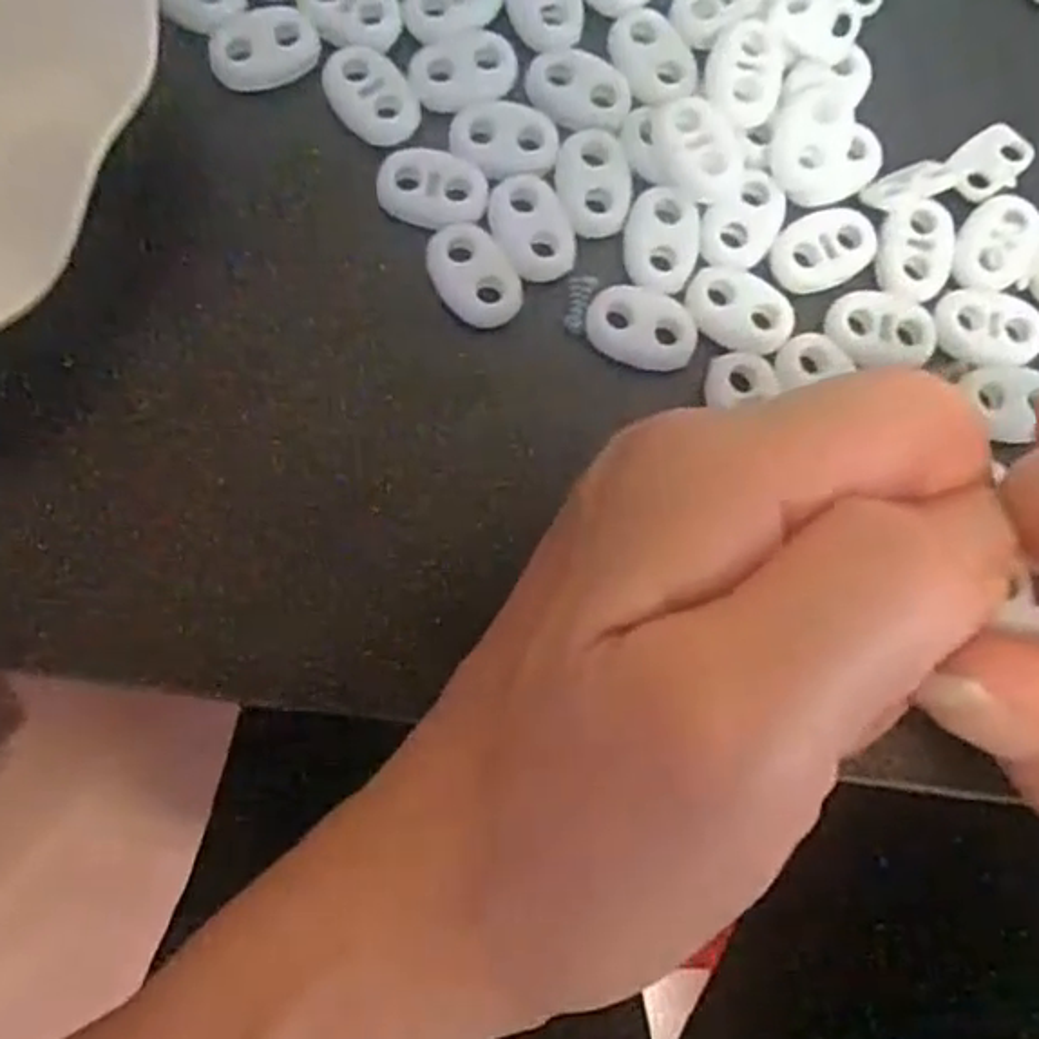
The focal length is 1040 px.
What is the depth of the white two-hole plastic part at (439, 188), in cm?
21.0
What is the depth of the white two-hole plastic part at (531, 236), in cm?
21.0
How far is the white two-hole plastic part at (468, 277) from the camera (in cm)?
20.8
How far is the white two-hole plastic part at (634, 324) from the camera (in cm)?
21.0
